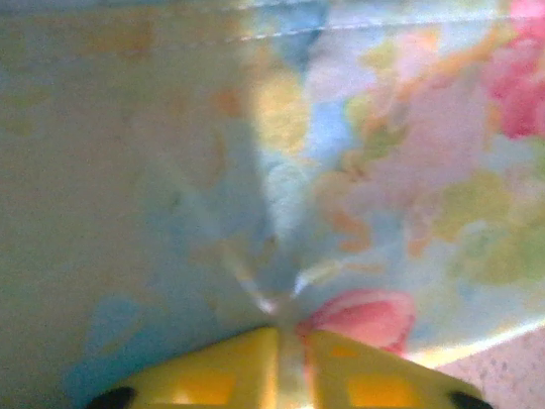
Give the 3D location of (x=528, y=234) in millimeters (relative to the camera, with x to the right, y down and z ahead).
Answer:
(70, 8, 104)

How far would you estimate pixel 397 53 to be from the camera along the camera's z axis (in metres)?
0.075

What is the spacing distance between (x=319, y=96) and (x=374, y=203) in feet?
0.091

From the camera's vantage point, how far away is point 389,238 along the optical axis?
9.1 cm

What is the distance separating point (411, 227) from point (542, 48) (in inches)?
1.96

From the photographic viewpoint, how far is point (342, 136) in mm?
78

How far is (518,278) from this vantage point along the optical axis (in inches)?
4.21

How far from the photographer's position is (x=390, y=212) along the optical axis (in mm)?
89

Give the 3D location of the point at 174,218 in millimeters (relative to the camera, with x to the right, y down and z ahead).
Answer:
(-18, 3, 74)

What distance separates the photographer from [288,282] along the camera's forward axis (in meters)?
0.086

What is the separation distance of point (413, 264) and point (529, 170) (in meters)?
0.039

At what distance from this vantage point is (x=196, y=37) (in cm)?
6.5

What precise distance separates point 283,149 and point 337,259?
0.095 feet

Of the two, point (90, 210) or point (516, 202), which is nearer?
point (90, 210)

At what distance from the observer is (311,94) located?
7.3 centimetres

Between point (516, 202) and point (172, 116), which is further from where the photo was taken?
point (516, 202)

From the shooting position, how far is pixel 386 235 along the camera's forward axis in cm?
9.0

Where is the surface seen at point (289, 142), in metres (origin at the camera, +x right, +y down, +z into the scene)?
(0.003, -0.012, 0.076)

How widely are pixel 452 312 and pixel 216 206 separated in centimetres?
7.1

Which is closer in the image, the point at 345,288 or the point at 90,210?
the point at 90,210
